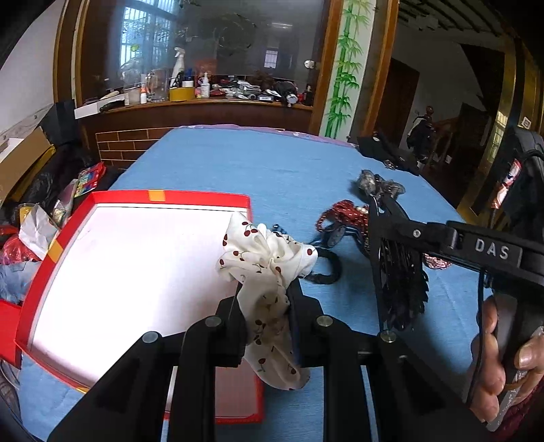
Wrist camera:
**Question:** How far back from the lens is pixel x=422, y=135, in centimetres? Round it.
**Answer:** 202 centimeters

**Question:** How far apart are pixel x=422, y=135 and pixel x=369, y=234 in real space, point to point, in centimetres? Round it.
**Answer:** 296 centimeters

**Question:** How far apart are pixel x=268, y=222 and pixel x=299, y=319 in real space, point to point, in centimetres? Round it.
**Answer:** 22 centimeters

